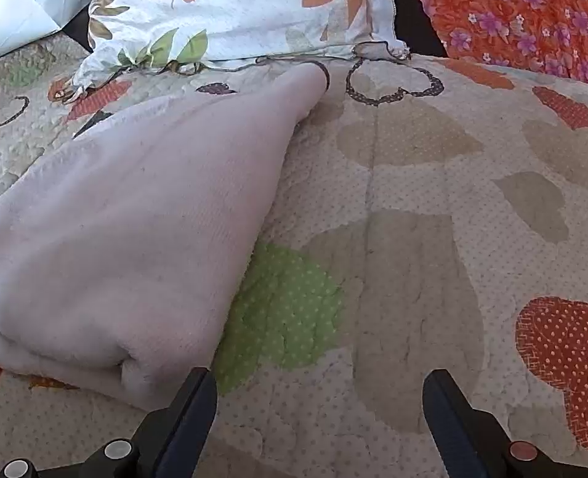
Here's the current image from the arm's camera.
**How far is point (293, 241) away from point (178, 395) (centimetres)? Format: JSON**
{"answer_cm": 12.7}

**What's the range from the camera to point (543, 138) (centimetres)? Format: JSON**
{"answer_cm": 27.7}

**What depth would a depth sensor at the camera report for point (189, 116) (centimetres)? Format: JSON**
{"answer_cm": 22.4}

**Quick one: depth of point (580, 142) (centimetres)? Format: JSON**
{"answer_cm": 27.3}

